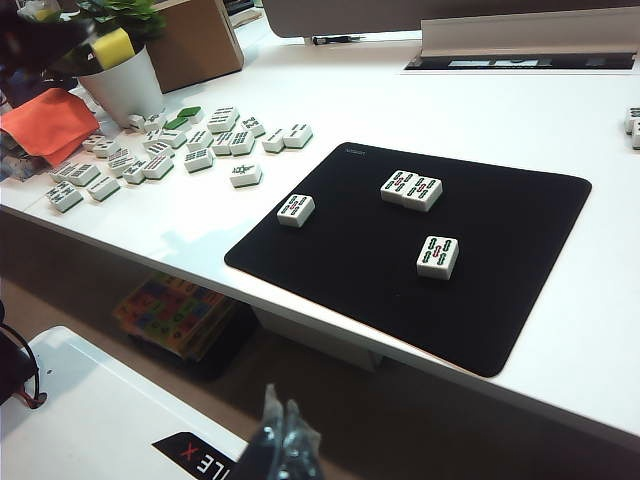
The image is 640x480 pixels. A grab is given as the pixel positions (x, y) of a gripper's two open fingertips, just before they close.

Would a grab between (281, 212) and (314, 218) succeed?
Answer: Yes

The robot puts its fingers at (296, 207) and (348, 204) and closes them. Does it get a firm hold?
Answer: No

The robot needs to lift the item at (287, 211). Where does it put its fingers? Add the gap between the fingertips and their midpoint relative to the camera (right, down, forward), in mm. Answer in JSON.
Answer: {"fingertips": [[292, 231], [318, 204]], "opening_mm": 59, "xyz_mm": [-27, -28, 605]}

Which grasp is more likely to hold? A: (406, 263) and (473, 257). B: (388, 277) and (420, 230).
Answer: A

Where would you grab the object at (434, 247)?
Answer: [[414, 258], [465, 266]]

